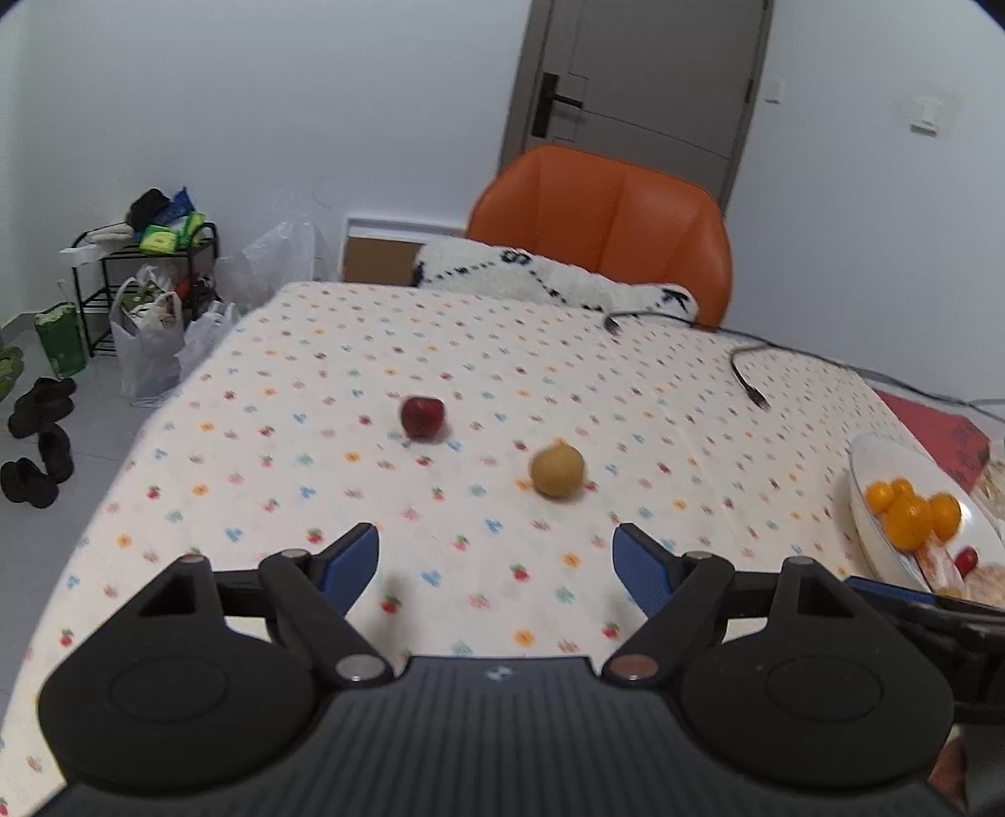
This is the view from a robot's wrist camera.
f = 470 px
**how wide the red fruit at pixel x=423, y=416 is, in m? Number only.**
0.024

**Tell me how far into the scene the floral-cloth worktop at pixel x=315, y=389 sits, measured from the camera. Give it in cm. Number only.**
26.9

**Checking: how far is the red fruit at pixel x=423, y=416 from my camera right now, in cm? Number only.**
24.1

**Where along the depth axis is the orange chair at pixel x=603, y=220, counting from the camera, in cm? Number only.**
78.5

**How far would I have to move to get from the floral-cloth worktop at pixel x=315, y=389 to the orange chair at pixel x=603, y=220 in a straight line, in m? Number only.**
0.690

